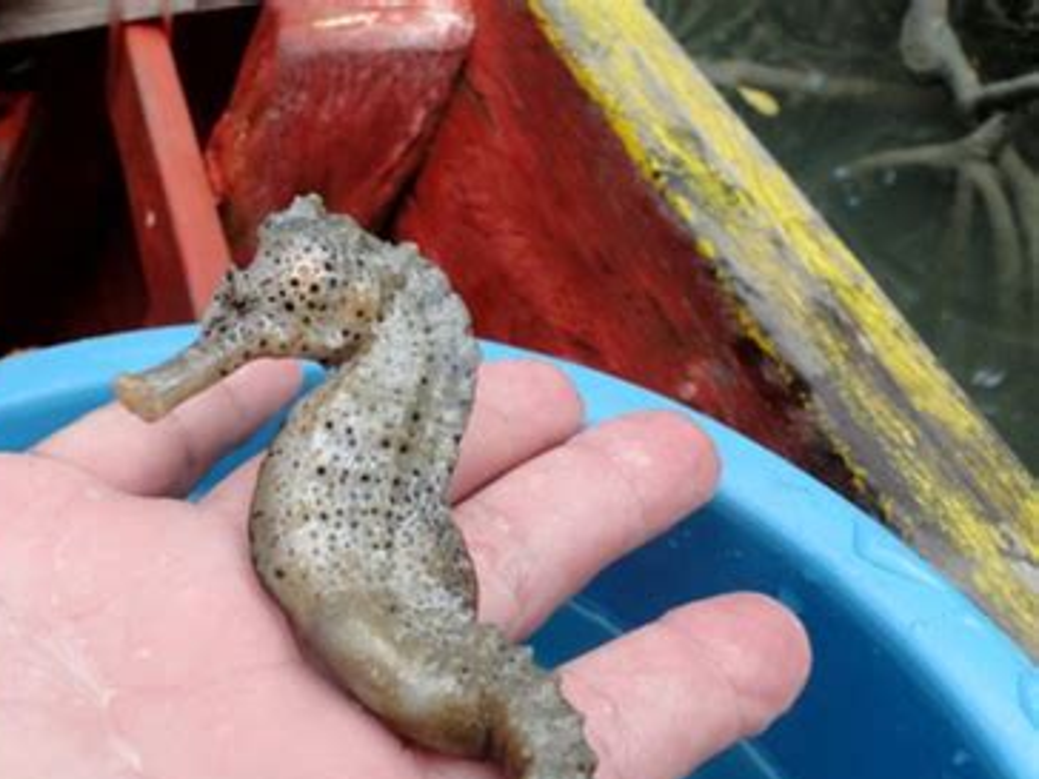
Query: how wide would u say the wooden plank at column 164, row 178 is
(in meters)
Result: Approximately 0.031 meters
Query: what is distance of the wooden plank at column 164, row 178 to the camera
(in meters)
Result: Approximately 0.876 meters
